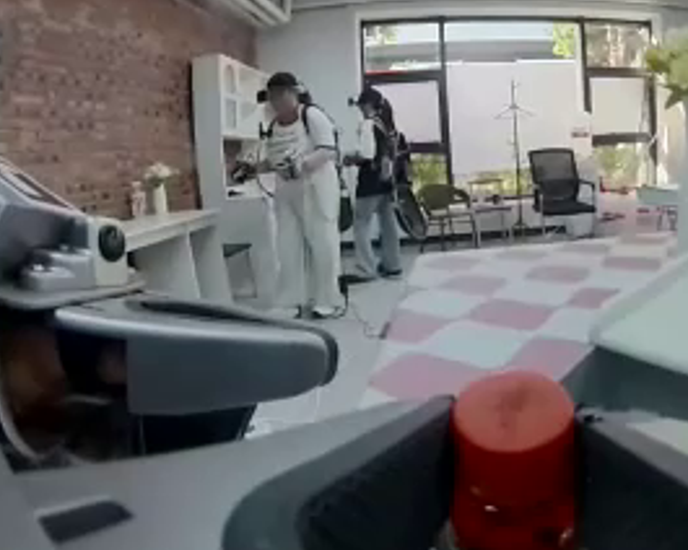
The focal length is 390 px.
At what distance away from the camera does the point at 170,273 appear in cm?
256.9

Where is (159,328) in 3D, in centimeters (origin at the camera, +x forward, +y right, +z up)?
(14.5, -6.5, -1.9)

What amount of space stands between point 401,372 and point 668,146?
4675mm

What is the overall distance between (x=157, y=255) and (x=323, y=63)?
8.845 ft

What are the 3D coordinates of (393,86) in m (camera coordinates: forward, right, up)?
(3.943, 0.425, 2.007)

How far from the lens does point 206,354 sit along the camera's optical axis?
5.76 inches

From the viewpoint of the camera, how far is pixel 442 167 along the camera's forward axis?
4.07 meters

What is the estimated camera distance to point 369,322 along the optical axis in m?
2.69

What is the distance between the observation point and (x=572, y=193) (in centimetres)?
319.1

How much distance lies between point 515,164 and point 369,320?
2457 mm

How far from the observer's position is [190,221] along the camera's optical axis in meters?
2.51

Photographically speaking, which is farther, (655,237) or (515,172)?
(515,172)

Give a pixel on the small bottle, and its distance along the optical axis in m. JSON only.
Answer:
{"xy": [517, 465], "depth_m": 0.082}

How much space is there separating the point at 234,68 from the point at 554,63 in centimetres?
317.1

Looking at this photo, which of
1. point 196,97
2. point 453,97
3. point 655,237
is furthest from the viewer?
point 453,97

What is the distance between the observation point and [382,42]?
149.95 inches

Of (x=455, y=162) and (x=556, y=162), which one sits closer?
(x=556, y=162)

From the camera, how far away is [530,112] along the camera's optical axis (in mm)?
3562
